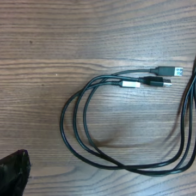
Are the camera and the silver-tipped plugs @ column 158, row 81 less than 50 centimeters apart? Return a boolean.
True
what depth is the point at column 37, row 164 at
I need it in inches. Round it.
It's 11 inches away.
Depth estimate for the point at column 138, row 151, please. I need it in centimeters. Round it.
Somewhere near 27 centimeters.
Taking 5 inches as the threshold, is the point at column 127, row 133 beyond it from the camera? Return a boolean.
True
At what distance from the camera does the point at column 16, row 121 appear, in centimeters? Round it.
28 centimeters.
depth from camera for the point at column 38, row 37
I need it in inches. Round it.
It's 11 inches away.
